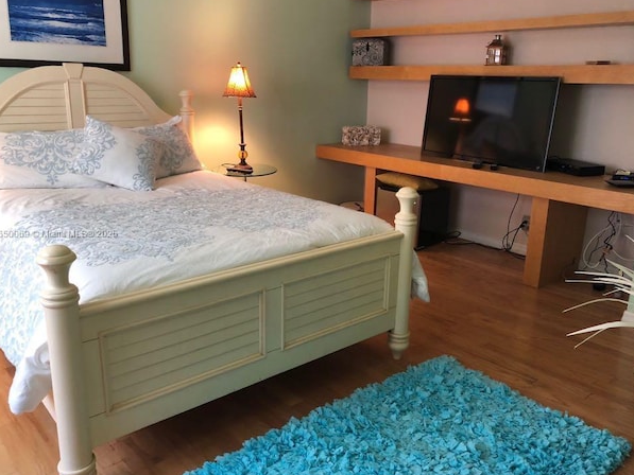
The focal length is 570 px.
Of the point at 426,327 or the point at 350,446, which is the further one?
the point at 426,327

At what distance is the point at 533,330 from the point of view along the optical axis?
3000 mm

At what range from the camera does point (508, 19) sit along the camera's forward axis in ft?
12.9

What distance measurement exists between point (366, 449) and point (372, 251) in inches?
31.7

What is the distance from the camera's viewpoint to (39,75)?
322 cm

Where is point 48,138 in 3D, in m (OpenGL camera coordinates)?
(-1.43, 0.53, -3.05)

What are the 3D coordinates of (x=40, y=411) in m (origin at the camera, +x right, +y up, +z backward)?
(-1.05, -0.67, -2.20)

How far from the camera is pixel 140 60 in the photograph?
3.70m

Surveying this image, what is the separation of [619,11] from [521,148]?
0.96 meters

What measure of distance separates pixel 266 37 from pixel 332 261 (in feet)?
8.66

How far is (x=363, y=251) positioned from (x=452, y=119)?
7.10ft

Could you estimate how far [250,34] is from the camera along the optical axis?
4.21 metres

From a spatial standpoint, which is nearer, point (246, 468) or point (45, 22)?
point (246, 468)

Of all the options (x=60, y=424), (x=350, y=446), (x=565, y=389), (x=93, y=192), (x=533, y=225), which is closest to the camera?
(x=60, y=424)

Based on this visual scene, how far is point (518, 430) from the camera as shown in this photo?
2078 millimetres

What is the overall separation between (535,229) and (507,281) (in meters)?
0.39

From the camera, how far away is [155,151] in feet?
10.5

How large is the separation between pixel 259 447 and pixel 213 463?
162mm

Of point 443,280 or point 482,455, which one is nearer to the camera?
point 482,455

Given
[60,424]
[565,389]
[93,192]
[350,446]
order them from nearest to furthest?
[60,424]
[350,446]
[565,389]
[93,192]

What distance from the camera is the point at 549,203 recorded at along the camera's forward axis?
343 cm

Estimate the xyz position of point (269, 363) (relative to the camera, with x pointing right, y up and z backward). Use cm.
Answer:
(-18, -47, -214)

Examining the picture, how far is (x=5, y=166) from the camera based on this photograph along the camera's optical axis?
291cm
